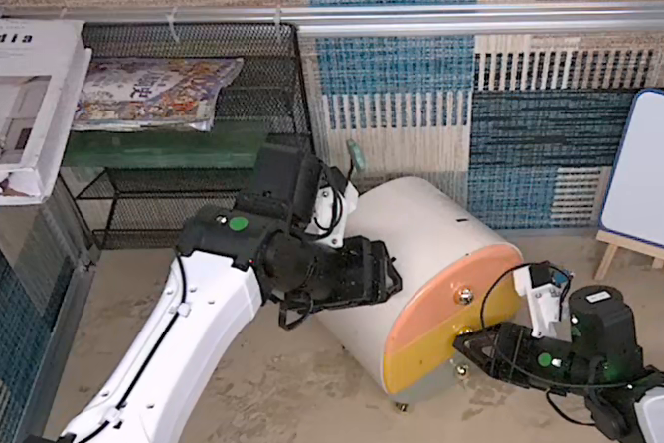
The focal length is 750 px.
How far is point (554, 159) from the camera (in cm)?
116.9
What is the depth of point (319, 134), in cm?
112.3
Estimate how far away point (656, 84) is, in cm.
107.0
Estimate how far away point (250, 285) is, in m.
0.587
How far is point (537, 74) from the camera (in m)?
1.052
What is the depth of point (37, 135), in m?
0.741
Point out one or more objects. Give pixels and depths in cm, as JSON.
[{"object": "black wire shelf rack", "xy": [123, 187], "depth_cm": 117.0}, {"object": "colourful snack bag", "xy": [119, 91], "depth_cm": 86.0}]
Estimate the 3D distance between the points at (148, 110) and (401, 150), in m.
0.420
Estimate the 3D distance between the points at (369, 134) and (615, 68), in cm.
36.4
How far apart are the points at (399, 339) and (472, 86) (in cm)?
41.9
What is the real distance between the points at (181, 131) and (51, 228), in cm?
47.5
